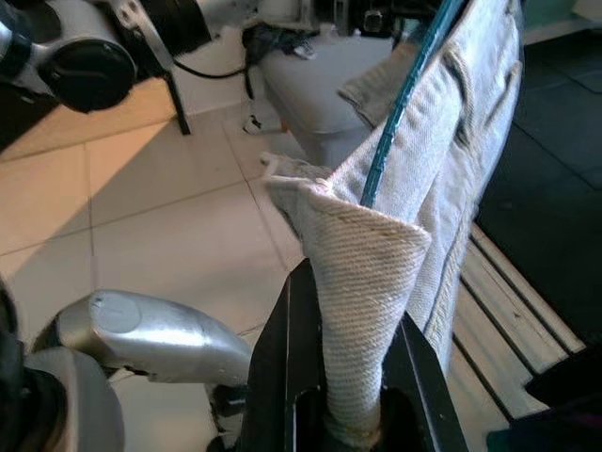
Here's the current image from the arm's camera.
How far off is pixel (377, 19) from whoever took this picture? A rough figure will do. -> 29 cm
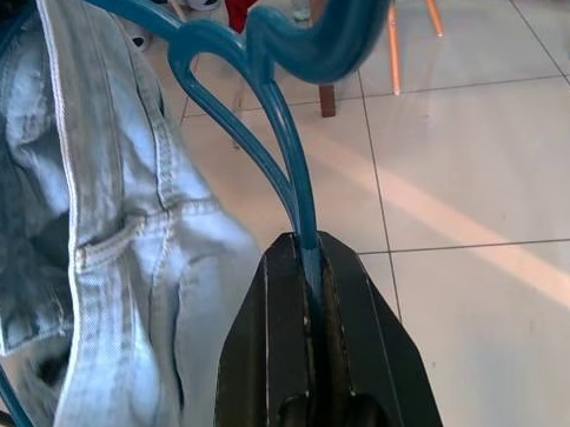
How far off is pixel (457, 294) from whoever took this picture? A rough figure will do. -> 93 cm
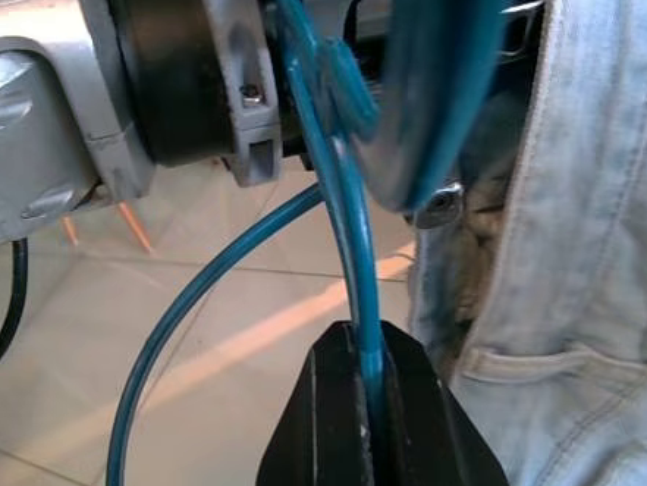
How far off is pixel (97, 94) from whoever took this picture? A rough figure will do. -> 14 cm
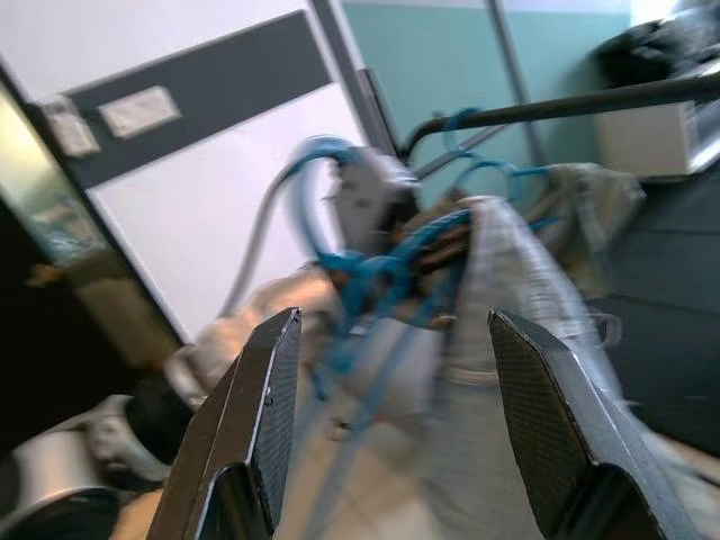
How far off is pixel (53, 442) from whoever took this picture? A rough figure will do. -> 29 cm
